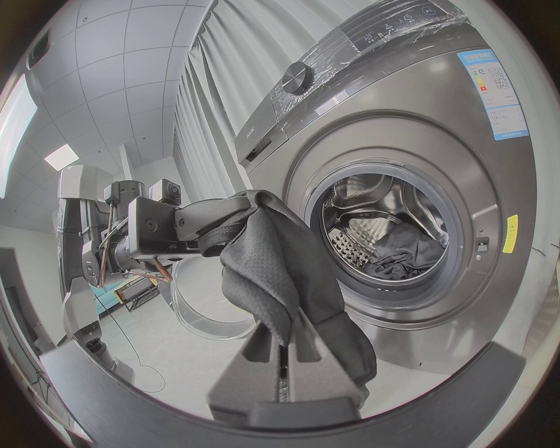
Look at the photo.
1. What distance separates point (182, 176) from point (178, 120)? [centimetres] Reply in plain English.
Roughly 170 cm in a straight line.
2. What's the depth to point (410, 265)? [centimetres] Reply in plain English.
Close to 31 cm.
3. Compared with point (376, 223), is point (178, 120) closer to the camera? Answer yes or no.
no
4. What's the distance from my viewpoint to point (182, 176)? [centimetres] Reply in plain English.
I'd estimate 330 cm.
5. Quick one: depth of point (190, 124)? [centimetres] Reply in plain English.
Roughly 157 cm.
6. What distance separates point (167, 242) from the camera? [centimetres] Reply in plain English.
11 cm from the camera.
7. Find the distance between point (145, 224) and the camera. [centimetres] Reply in plain English.
It's roughly 10 cm from the lens.
8. In the actual world, point (167, 242) is how far from point (410, 265)? [centimetres] Reply in plain English.
They're about 48 cm apart.
